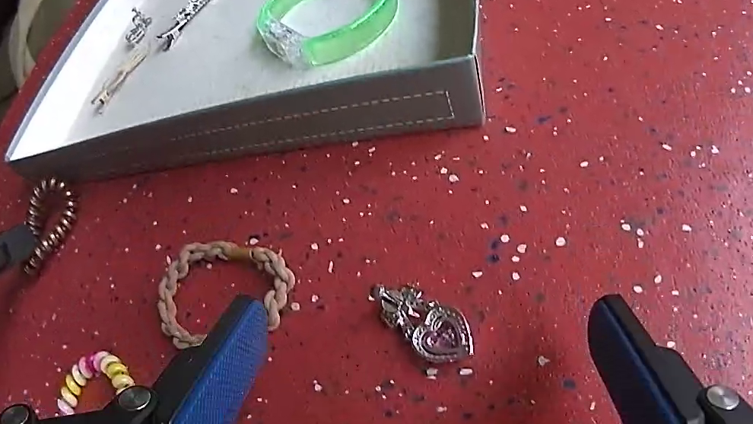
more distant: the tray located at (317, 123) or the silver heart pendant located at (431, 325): the tray
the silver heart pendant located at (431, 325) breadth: 1.6 centimeters
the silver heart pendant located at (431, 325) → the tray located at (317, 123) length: 8.9 centimeters
